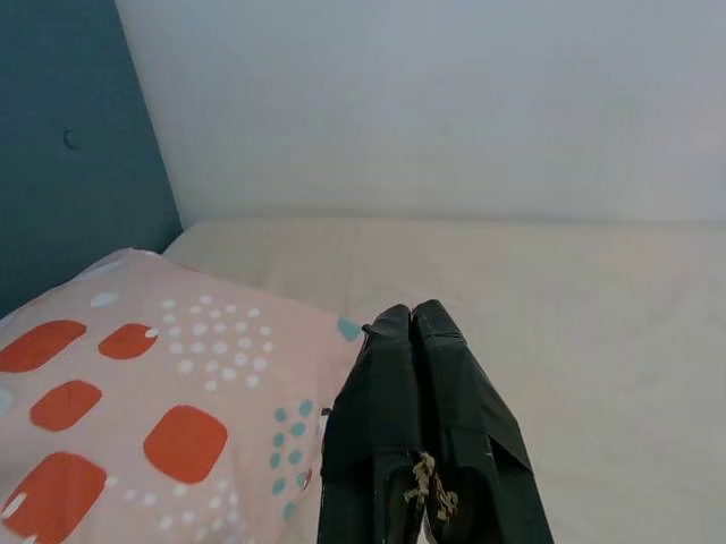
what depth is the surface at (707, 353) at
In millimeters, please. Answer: About 596 mm.
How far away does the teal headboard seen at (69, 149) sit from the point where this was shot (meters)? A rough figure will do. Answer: It's 0.61 m away.
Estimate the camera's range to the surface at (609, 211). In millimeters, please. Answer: It's 859 mm away.
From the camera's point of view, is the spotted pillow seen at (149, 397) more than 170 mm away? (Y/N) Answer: Y.
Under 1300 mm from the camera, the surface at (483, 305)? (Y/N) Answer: Y.
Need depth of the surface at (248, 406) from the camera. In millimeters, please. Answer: Maybe 402 mm.
